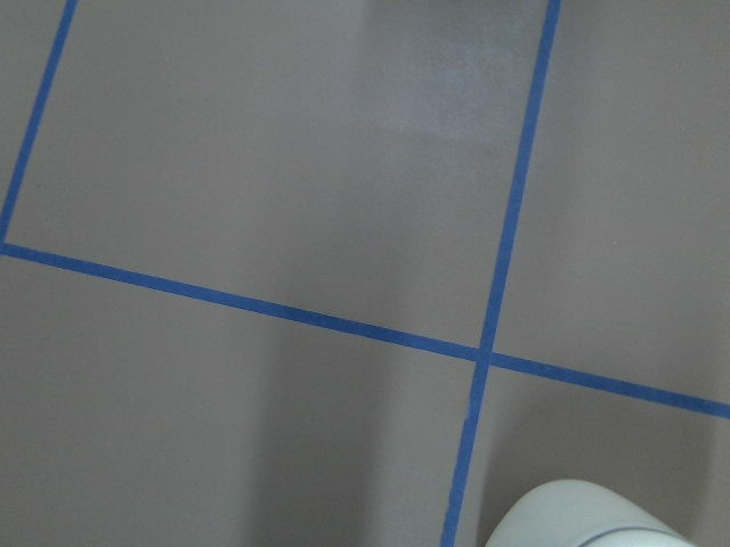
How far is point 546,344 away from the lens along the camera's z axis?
1.277ft

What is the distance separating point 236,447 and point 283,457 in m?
0.037

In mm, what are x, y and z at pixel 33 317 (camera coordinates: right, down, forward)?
(-267, 37, 423)

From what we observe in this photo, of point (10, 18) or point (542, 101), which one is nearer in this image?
point (542, 101)

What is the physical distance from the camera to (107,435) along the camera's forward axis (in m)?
0.406

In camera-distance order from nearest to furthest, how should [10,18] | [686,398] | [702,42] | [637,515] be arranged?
[637,515] < [686,398] < [702,42] < [10,18]

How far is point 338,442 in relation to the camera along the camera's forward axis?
392mm

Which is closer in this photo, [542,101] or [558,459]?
[558,459]

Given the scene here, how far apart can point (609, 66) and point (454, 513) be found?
0.359 metres

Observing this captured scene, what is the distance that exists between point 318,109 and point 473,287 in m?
0.188

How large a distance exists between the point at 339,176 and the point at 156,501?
285 millimetres

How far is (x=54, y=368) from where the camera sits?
0.416 m

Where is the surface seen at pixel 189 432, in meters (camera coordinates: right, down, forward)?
(-0.134, 0.123, 0.402)

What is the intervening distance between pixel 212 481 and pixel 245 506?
0.031 metres

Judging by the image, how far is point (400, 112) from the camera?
419 mm

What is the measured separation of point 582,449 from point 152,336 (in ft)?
1.094

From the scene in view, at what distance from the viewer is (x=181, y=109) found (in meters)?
0.434

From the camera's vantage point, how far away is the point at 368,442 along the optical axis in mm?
391

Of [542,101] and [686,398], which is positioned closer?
[686,398]

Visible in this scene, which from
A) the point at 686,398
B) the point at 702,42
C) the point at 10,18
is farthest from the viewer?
the point at 10,18

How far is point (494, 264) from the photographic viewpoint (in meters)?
0.399

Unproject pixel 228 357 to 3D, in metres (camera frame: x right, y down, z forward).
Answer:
(-0.106, 0.066, 0.406)

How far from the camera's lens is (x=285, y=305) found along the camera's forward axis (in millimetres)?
407
